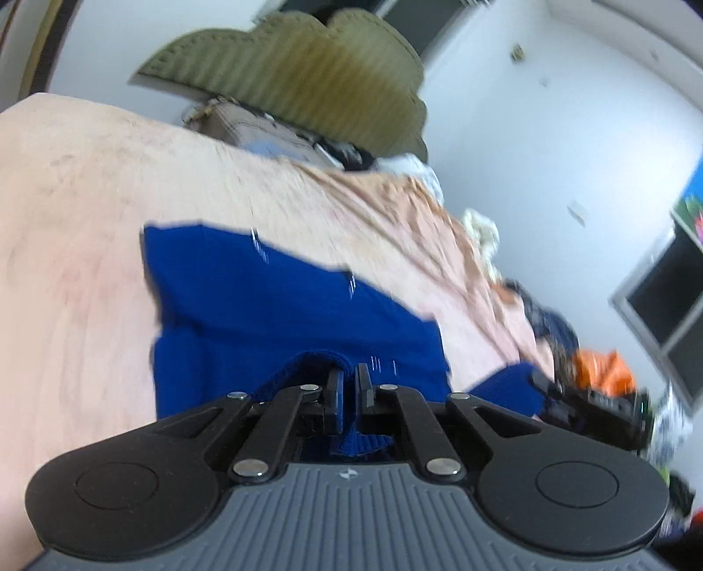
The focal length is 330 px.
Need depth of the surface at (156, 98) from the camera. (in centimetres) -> Depth: 108.4 cm.
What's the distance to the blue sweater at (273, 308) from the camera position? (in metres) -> 0.385 m from the camera.
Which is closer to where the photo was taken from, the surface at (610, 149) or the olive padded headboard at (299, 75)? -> the olive padded headboard at (299, 75)
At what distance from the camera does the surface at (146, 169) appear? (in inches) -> Roughly 17.5 in from the viewpoint.
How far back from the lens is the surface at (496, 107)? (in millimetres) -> The depth is 2103 mm.
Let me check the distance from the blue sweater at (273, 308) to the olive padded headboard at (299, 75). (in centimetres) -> They're about 146.3 cm apart.
